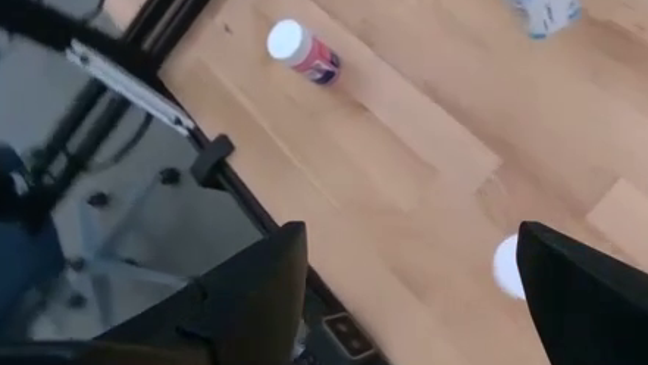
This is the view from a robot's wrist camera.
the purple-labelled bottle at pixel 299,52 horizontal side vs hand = left
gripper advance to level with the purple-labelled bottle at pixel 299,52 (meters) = 0.341
